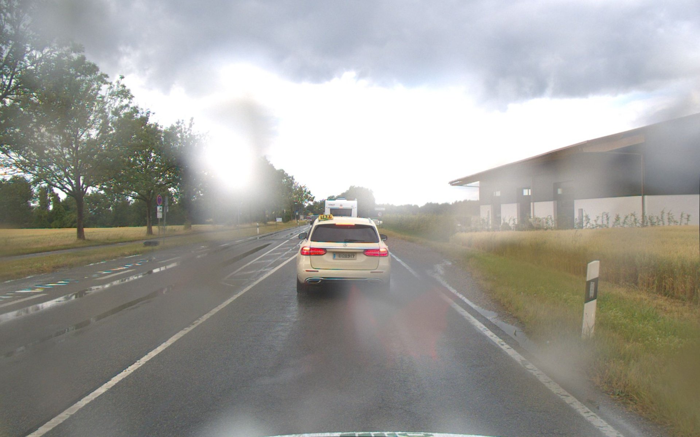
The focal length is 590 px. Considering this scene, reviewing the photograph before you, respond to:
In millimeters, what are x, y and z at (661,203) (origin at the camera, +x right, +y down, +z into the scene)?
(24118, -903, 46451)

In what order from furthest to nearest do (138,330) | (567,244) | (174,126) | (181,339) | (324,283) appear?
(174,126) > (567,244) > (324,283) > (138,330) > (181,339)

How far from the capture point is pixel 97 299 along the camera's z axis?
1152cm

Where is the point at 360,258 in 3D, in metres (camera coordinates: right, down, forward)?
(0.09, 0.74, 10.53)

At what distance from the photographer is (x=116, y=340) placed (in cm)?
739

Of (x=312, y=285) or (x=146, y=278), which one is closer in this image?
(x=312, y=285)

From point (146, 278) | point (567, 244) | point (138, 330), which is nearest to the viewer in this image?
point (138, 330)

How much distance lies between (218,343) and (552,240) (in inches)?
642

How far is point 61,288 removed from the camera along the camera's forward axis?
1415 centimetres

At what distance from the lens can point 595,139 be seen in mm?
45209

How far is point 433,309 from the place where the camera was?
9605 mm

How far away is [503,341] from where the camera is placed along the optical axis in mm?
7331

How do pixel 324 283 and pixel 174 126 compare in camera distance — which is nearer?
pixel 324 283

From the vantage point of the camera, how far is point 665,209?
46.5 metres

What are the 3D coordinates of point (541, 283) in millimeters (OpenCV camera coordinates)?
(3881, 1359, 12273)

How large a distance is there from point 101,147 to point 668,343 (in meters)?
41.1

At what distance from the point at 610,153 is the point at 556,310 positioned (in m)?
48.8

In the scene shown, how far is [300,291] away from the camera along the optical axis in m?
11.5

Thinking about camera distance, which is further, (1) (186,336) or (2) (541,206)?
(2) (541,206)

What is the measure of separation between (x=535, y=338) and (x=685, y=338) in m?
1.74

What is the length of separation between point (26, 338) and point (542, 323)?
683cm

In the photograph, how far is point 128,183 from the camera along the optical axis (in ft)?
145

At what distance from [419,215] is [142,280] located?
46163mm
